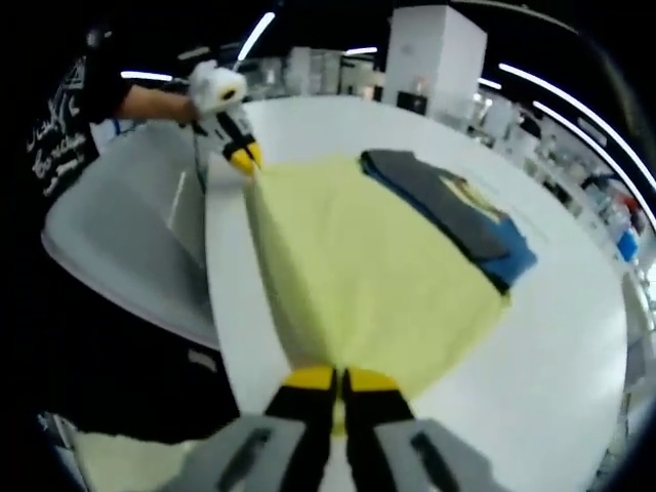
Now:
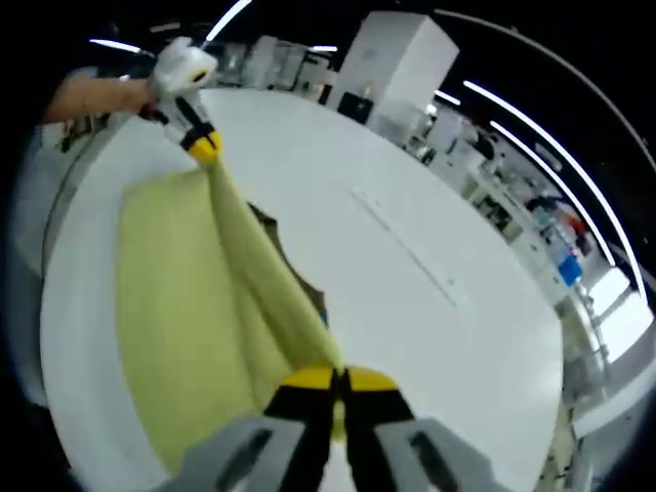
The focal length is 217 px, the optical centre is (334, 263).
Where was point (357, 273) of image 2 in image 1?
[494, 203]
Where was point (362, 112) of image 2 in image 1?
[419, 107]
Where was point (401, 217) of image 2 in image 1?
[500, 180]
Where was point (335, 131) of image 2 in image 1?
[427, 124]
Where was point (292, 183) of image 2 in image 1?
[431, 157]
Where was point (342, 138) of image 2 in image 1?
[436, 130]
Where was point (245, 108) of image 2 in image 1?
[342, 108]
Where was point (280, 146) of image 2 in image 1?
[401, 134]
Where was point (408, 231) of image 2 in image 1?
[508, 187]
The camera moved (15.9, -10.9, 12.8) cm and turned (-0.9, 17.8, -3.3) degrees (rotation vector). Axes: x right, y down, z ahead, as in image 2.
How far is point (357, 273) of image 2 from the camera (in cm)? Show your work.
Same point in image 1: (494, 203)
Lens distortion: too large to triangulate
Depth ≈ 24.1 cm
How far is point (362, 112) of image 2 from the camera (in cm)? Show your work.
Same point in image 1: (419, 107)
Lens distortion: too large to triangulate
Depth ≈ 190.7 cm
